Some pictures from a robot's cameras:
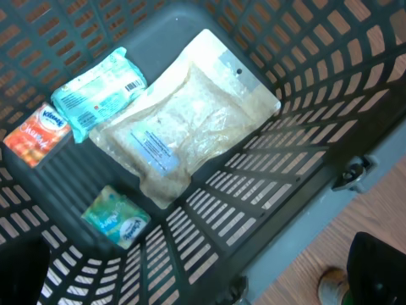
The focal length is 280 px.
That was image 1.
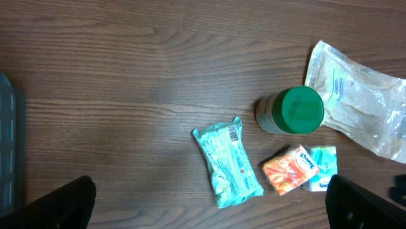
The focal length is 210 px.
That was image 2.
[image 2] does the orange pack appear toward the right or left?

right

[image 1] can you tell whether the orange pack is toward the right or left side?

left

